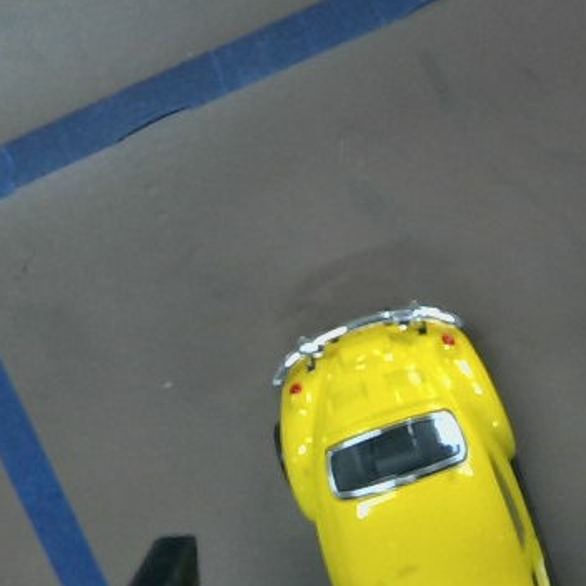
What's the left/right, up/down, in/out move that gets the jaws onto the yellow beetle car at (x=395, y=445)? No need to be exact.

To touch the yellow beetle car at (x=395, y=445), the robot must shift its gripper 1 cm left, 3 cm up and 1 cm back.

